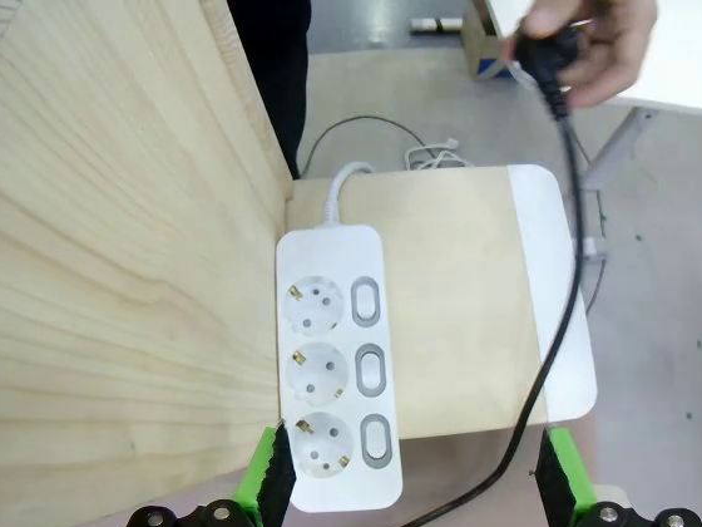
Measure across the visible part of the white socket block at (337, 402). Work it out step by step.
Physical size: about 17.5 cm
Edge pixels: (323, 228), (347, 509)
Apparent size = sqrt((347 - 323)^2 + (509 - 228)^2) = 282 px
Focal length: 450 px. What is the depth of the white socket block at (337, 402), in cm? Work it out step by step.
Depth = focal length * physical size / apparent size = 450 * 17.5 / 282 = 27.9 cm
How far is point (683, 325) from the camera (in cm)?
130.0
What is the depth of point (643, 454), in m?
1.22
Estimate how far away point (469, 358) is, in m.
0.31
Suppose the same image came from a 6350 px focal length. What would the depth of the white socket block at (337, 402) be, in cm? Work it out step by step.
Depth = focal length * physical size / apparent size = 6350 * 17.5 / 282 = 394.1 cm
